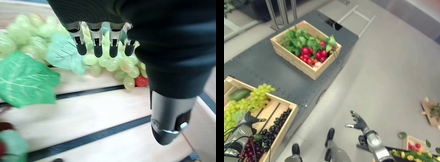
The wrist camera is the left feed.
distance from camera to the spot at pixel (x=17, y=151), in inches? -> 4.2 inches
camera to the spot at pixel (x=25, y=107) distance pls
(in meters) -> 0.150 meters
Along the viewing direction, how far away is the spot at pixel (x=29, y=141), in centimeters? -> 13.0 centimeters
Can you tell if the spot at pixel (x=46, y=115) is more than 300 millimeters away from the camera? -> no
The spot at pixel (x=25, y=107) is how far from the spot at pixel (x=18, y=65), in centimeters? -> 6.1 centimeters
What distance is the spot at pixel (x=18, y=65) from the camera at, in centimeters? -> 12.4 centimeters
